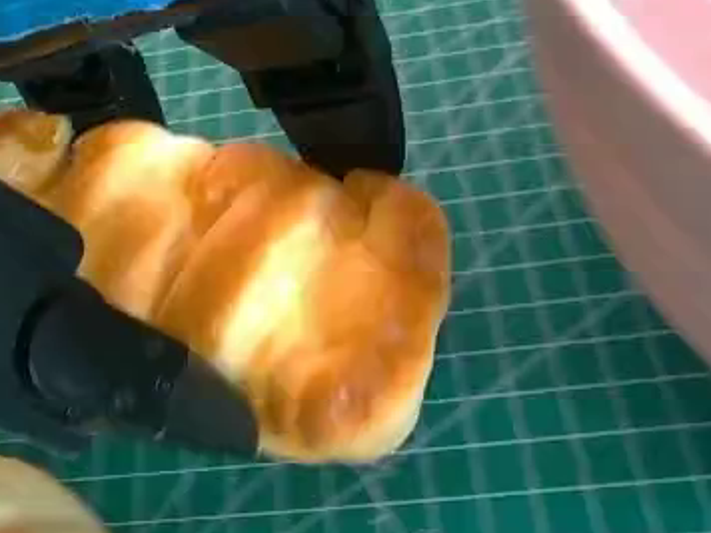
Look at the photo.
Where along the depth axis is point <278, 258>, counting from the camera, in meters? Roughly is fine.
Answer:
approximately 0.13 meters
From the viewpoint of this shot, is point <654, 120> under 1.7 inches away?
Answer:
no
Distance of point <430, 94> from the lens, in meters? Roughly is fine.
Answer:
approximately 0.20 meters
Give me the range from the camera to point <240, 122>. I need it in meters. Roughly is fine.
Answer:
approximately 0.20 meters
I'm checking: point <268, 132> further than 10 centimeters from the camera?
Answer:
yes
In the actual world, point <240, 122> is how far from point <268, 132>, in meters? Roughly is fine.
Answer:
approximately 0.01 meters
